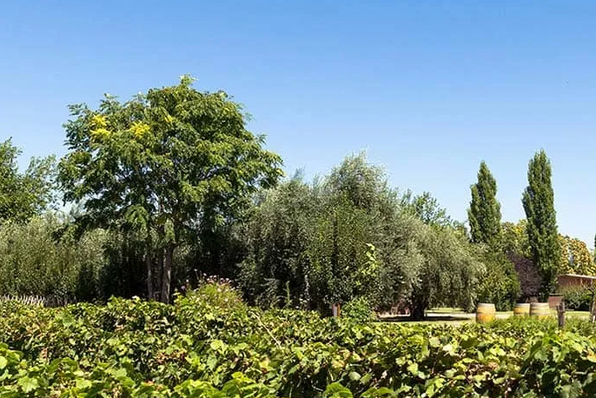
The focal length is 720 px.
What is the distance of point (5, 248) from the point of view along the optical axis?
31.8m

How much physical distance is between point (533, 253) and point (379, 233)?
927 inches

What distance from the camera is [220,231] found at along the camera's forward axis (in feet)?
86.8

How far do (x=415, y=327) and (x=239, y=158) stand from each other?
22345mm

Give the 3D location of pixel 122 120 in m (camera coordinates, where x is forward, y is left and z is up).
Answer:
(25.90, 5.94, 2.74)

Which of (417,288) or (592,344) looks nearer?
(592,344)

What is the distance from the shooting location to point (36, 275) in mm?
30320

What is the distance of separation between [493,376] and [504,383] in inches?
2.5

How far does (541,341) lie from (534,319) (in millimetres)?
6950

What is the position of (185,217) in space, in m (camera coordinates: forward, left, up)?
(25.85, 3.78, -0.61)

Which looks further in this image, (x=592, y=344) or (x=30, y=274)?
(x=30, y=274)

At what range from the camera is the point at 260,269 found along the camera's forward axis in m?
24.7

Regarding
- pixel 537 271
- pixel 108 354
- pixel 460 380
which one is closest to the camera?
pixel 460 380

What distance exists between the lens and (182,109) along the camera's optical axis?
85.3 ft

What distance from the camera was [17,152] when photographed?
163ft

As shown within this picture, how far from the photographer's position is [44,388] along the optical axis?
3.56 metres

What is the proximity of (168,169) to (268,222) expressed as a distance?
3729 mm

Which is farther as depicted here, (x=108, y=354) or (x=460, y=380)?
(x=108, y=354)

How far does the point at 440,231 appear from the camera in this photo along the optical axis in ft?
88.9

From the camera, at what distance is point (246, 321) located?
7932 mm

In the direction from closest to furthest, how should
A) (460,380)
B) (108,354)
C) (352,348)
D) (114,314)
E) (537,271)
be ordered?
(460,380) → (352,348) → (108,354) → (114,314) → (537,271)

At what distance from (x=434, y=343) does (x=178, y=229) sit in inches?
880

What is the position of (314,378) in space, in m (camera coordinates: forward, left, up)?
(4.14, -0.11, -1.00)
